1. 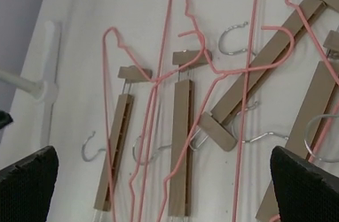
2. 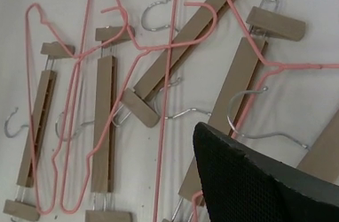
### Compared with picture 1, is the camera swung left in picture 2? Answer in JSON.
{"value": "no"}

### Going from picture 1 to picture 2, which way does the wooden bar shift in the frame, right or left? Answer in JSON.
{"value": "left"}

